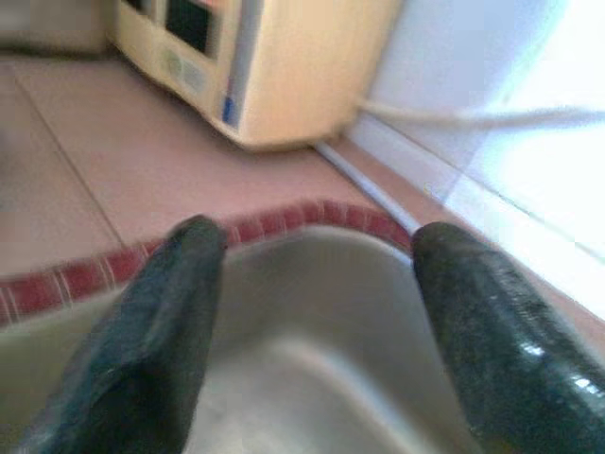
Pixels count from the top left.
Which is the far one, the surface at (x=258, y=425) or the surface at (x=483, y=348)? Answer: the surface at (x=258, y=425)
Which is the far one, the surface at (x=129, y=34) or the surface at (x=549, y=131)? Answer: the surface at (x=129, y=34)
Which is the far one, the surface at (x=102, y=164) or the surface at (x=495, y=153)? Answer: the surface at (x=495, y=153)
